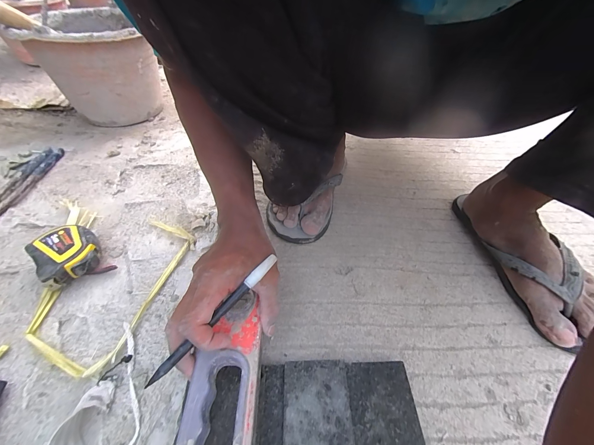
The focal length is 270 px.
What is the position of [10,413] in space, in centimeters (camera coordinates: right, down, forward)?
(-27.6, 18.4, 25.7)

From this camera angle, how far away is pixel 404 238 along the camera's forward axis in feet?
1.349

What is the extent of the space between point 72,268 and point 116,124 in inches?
16.89

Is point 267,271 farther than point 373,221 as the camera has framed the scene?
No

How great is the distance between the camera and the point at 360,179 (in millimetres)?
511

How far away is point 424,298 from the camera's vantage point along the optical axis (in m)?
0.342

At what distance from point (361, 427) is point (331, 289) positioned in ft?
0.479

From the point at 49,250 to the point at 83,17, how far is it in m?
0.633

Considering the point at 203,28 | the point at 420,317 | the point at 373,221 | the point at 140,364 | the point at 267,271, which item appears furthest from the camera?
the point at 373,221

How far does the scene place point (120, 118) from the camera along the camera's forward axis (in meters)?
0.610

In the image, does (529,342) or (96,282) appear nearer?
(529,342)

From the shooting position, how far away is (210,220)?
0.436 m

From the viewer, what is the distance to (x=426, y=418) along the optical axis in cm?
25.5

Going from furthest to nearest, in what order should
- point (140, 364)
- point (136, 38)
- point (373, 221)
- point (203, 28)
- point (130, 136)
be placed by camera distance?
point (130, 136) → point (136, 38) → point (373, 221) → point (140, 364) → point (203, 28)

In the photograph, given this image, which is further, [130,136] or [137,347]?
[130,136]

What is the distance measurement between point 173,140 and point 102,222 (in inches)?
9.85

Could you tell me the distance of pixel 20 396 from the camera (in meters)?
0.266

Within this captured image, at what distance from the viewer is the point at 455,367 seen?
28.6cm

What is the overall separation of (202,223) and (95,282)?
15.8 centimetres

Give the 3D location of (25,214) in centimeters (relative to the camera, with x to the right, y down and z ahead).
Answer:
(-43.6, -1.2, 42.9)

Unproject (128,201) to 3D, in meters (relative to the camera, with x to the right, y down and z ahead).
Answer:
(-0.288, -0.035, 0.458)

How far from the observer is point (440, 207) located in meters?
0.463

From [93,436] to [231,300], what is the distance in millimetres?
182
